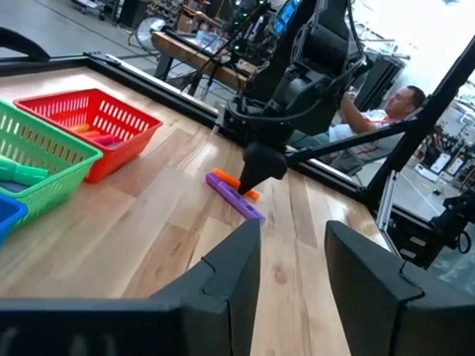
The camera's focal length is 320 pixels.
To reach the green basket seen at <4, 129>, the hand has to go left.
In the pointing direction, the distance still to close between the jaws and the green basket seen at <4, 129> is 0.22m.
